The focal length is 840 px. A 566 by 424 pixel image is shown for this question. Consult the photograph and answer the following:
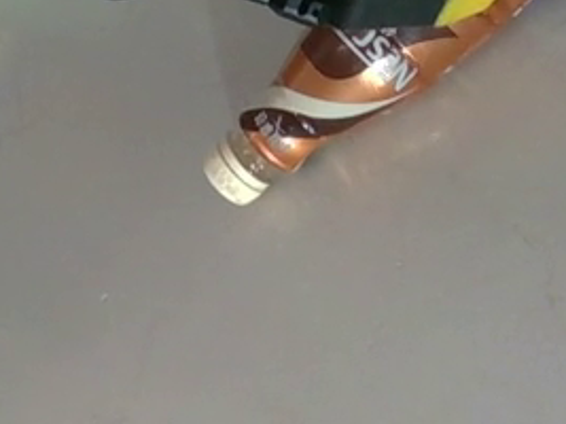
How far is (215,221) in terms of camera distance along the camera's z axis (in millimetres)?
433

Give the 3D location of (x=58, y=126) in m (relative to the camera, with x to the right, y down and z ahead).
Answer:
(-0.147, -0.057, 0.539)

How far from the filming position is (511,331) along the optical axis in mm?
329

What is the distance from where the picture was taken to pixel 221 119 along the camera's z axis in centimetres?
45.8

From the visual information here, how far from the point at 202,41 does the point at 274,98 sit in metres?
0.135

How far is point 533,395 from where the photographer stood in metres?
0.316

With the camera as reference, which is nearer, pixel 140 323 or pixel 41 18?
pixel 140 323

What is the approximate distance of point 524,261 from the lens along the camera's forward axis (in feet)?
1.106

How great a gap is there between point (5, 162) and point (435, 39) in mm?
326

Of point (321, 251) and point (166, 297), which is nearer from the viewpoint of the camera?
point (321, 251)

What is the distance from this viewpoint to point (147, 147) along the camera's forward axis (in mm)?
483

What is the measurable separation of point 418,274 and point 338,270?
3.9cm

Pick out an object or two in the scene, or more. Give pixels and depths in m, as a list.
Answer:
- table (321,412): 0.358 m

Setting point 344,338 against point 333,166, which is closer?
point 344,338

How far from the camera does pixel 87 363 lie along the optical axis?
44.5 centimetres

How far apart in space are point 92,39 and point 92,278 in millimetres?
177

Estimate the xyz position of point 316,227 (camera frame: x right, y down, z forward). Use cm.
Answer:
(1.5, 0.8, 39.6)

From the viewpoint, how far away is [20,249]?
0.516 m
